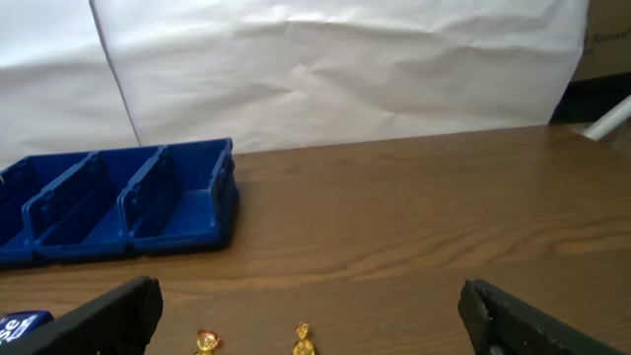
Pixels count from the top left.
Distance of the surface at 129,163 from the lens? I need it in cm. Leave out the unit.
47.2
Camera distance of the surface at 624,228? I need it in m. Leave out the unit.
0.367
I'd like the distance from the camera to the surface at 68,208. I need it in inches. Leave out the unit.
15.3
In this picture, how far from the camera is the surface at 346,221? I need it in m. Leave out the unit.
0.414
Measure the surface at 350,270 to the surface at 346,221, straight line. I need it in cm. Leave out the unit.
8.7
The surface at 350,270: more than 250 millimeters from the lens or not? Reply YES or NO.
YES
